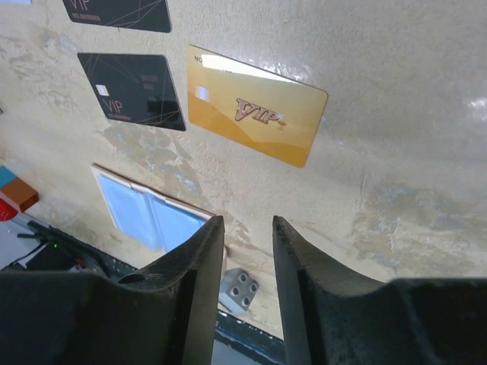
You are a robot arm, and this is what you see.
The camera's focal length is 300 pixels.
Would the gold card at (268, 112) have to move rightward in the image to sit directly above or below the black card at (132, 87)?
=> no
Suppose the robot is aiming for the black card at (132, 87) but is positioned above the gold card at (268, 112) by mistake. To fix this, should it move right or left?
=> left
